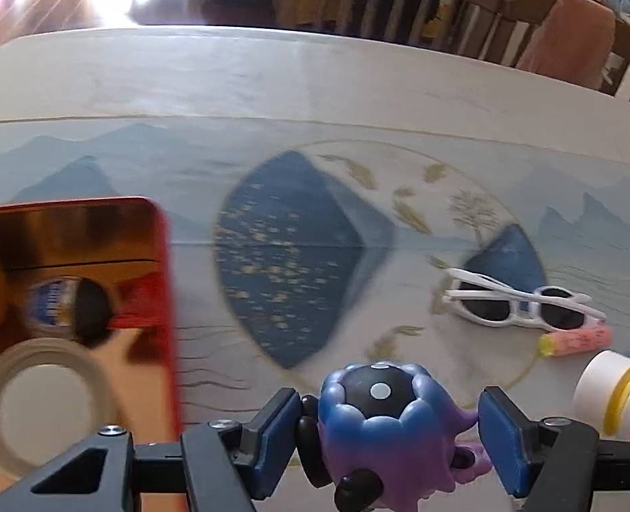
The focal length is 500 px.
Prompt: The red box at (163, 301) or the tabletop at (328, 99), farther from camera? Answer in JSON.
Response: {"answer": "tabletop"}

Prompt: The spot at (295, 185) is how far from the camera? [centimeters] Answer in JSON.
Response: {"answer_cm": 38}

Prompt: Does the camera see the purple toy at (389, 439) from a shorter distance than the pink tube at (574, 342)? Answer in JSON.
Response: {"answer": true}

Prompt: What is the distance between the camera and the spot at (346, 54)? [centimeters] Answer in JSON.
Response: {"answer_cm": 53}

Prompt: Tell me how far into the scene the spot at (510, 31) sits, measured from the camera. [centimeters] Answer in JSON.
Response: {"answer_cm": 93}

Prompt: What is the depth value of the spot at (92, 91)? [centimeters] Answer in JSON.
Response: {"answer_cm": 42}

